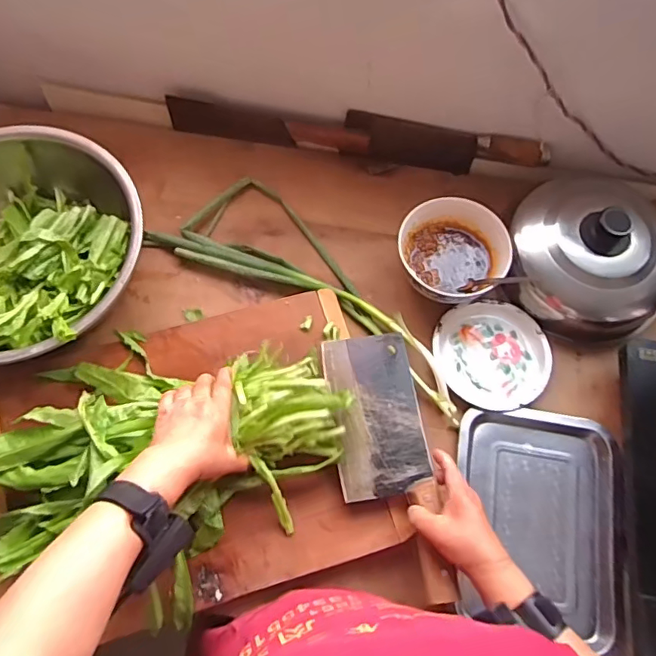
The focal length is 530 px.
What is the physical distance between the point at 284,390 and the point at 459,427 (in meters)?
0.219

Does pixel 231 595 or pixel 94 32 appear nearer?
pixel 231 595

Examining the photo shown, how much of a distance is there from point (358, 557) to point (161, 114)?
0.683 m

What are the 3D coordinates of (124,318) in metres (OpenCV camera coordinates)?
(-0.262, -0.012, 0.676)

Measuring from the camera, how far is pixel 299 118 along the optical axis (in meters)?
0.725

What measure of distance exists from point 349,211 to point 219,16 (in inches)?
14.39

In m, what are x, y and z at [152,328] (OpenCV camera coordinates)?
(-0.223, 0.001, 0.666)

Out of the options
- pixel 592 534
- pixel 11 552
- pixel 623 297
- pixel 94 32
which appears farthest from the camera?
pixel 94 32

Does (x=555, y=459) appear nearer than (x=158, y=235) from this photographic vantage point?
Yes

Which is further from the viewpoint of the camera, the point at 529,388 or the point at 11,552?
the point at 529,388

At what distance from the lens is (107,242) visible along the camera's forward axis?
0.628 meters

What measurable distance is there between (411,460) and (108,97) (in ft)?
2.312

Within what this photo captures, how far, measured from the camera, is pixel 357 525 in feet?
1.835

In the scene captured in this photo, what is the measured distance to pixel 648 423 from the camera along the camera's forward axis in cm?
58.1

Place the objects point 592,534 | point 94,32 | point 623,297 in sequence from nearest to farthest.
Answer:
1. point 592,534
2. point 623,297
3. point 94,32

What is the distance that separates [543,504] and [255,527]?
333 millimetres

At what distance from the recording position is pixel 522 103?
711mm

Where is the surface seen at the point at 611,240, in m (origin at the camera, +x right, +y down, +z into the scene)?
(0.343, -0.106, 0.635)

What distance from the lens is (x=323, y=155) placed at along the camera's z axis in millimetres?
784

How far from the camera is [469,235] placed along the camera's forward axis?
68.8cm

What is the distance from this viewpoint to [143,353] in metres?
0.619

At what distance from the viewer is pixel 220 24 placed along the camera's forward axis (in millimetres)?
803

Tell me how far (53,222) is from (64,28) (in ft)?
1.109
